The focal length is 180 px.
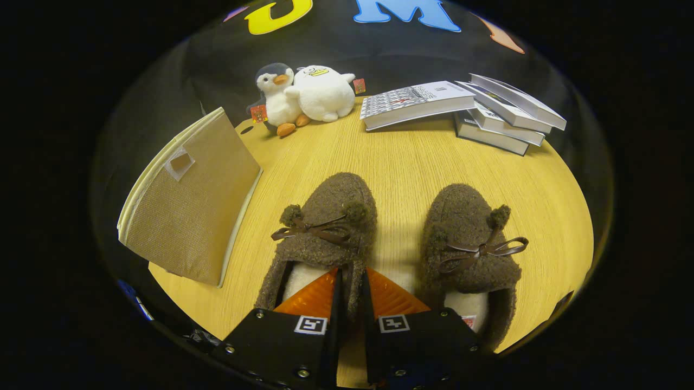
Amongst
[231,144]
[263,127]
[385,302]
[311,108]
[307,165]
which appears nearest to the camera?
[385,302]

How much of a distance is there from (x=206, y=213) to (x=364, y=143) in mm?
303

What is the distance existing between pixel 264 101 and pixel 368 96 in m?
0.339

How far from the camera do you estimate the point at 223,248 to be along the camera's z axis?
0.215 m

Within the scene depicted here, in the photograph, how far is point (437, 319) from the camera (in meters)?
0.062

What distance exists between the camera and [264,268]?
20.7 cm

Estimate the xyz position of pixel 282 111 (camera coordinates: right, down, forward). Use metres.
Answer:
(-0.174, -0.259, 0.366)

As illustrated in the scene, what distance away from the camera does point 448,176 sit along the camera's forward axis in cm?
23.7

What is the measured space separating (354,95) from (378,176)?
1.008ft

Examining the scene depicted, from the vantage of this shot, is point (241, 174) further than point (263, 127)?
No

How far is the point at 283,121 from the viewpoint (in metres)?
0.390

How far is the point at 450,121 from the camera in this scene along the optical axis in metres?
0.319

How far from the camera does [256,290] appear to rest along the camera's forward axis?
18.6 centimetres

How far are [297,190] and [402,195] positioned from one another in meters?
0.168

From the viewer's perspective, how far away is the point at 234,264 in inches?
8.51

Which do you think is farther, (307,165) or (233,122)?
(233,122)

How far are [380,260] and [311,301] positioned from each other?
0.119 metres

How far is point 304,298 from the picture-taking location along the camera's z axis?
9.5 cm

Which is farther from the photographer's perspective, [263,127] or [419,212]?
[263,127]

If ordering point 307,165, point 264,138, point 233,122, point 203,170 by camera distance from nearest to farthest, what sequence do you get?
point 203,170 < point 307,165 < point 264,138 < point 233,122

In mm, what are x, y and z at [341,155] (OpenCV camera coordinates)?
(-19, -99, 319)

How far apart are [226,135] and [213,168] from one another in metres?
0.068

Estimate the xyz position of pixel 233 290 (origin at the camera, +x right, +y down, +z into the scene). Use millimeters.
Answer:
(-174, 151, 188)
